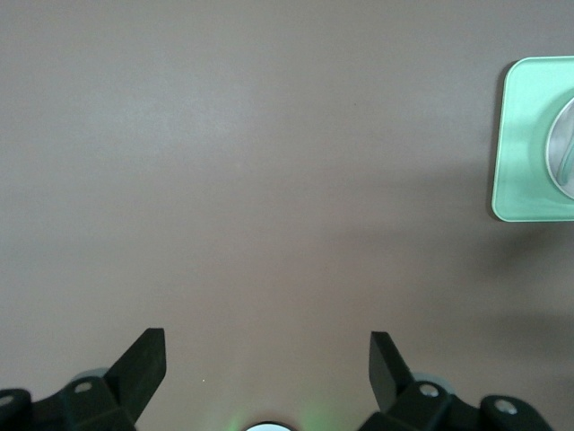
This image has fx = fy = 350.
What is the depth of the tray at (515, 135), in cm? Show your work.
Actual size: about 26.9 cm
Opposite edges: (533, 57), (533, 221)
Apparent size = 221 - 57 = 164 px
Depth = focal length * actual size / apparent size = 350 * 26.9 / 164 = 57.4 cm
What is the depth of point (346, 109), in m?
0.577
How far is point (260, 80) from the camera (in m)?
0.571
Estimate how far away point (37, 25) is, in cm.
56.1
